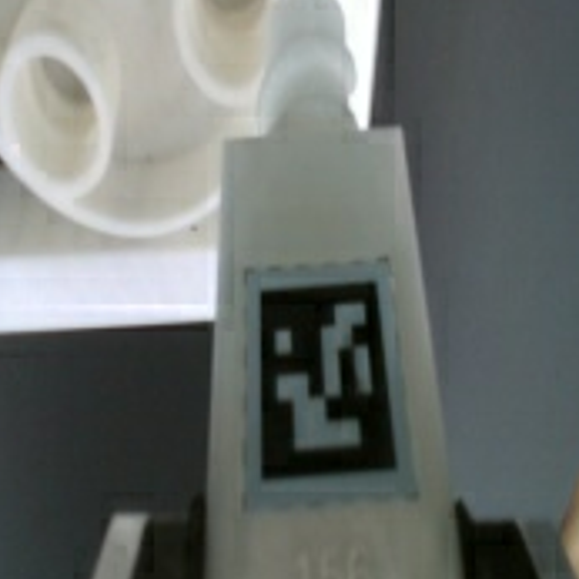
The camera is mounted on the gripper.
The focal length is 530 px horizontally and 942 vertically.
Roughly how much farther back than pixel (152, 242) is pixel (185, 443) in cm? 9
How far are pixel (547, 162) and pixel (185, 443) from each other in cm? 19
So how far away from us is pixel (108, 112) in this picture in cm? 16
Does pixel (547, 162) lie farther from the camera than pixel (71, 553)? no
